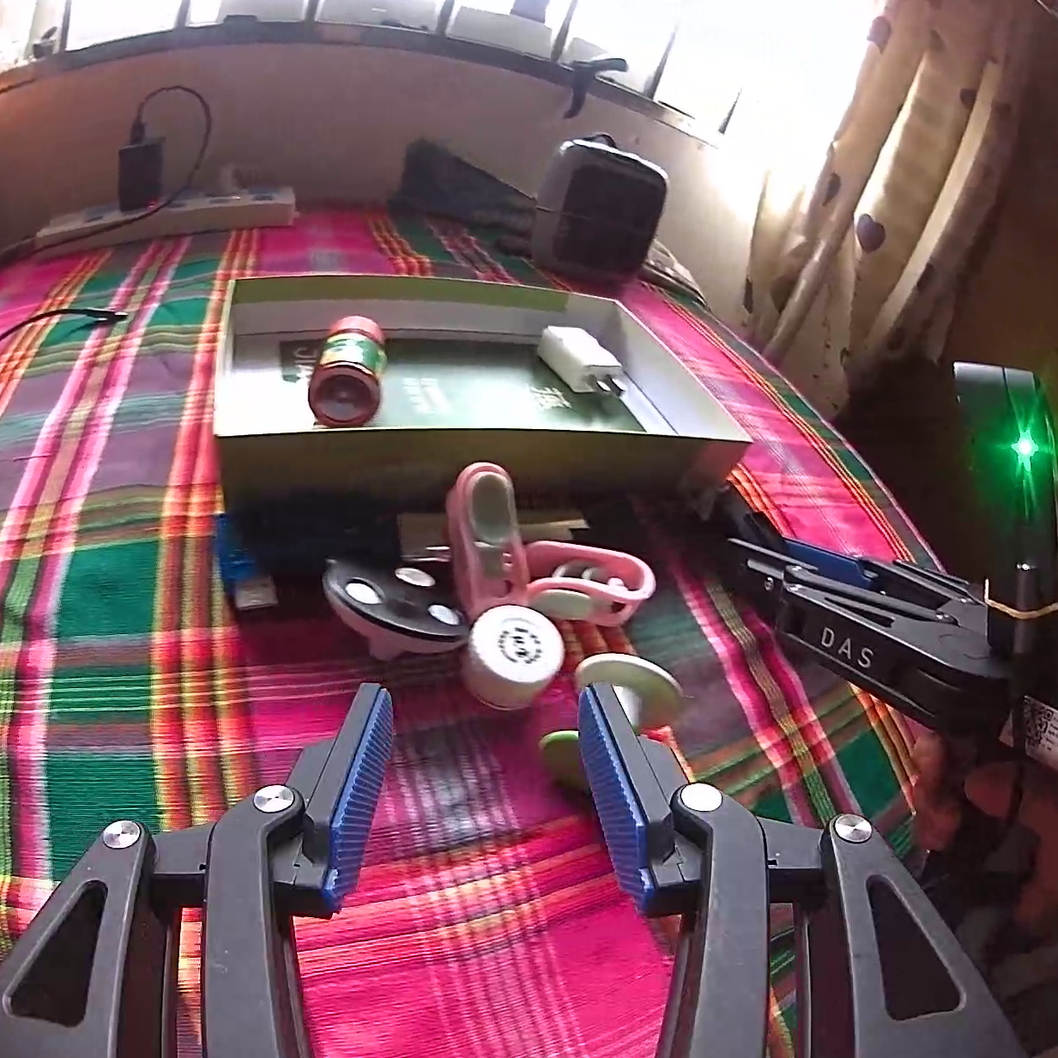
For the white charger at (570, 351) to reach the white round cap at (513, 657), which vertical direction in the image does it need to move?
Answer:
down
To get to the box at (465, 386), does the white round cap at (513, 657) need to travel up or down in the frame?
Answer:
up
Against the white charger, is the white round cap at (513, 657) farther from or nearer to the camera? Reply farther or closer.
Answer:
closer
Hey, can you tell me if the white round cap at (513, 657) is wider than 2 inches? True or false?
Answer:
false
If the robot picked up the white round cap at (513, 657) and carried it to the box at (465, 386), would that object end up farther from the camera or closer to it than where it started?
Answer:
farther
